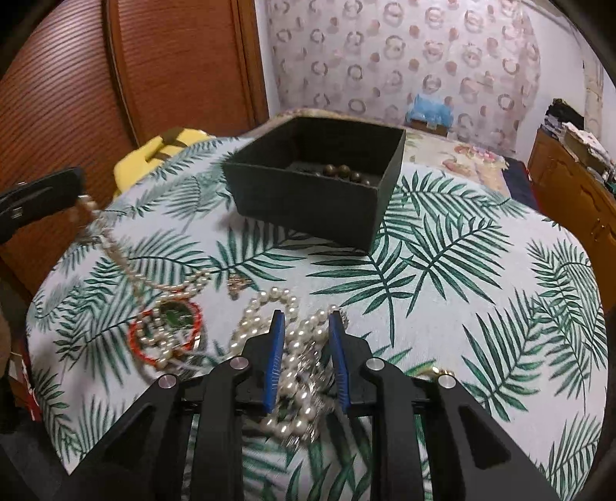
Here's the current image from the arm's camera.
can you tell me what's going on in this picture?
a gripper with blue-lined fingers is over a table where pearly bead jewelry lies in front of an open black box, with a curtain and wooden furniture behind.

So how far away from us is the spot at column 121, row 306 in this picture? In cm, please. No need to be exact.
16

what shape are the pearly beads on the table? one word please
round

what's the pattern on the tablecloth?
it has green palm-like leaves printed on a white background.

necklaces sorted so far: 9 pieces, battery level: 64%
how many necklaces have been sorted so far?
9 pieces

